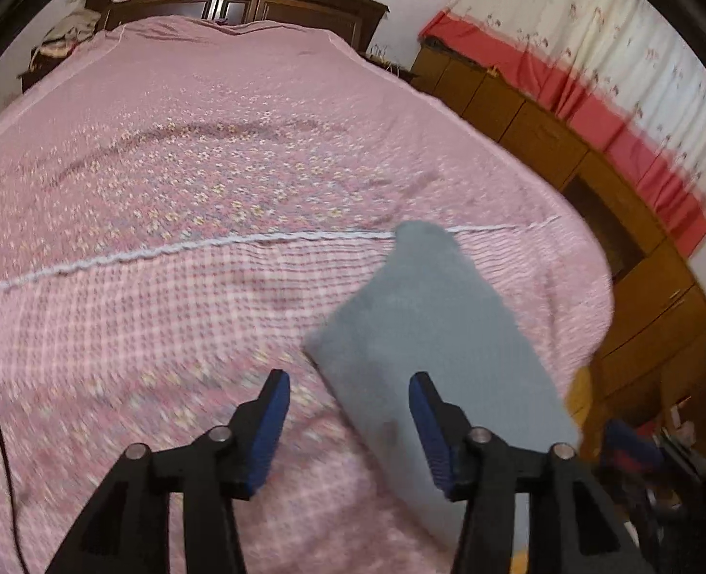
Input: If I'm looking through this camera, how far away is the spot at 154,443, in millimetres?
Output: about 111 mm
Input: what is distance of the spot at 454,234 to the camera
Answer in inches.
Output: about 12.4 in
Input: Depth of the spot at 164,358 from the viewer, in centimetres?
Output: about 13.8 cm
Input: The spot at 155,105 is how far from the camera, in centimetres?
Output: about 29.2 cm
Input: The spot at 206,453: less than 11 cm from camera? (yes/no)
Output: yes
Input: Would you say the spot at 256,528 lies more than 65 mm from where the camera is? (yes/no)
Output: yes
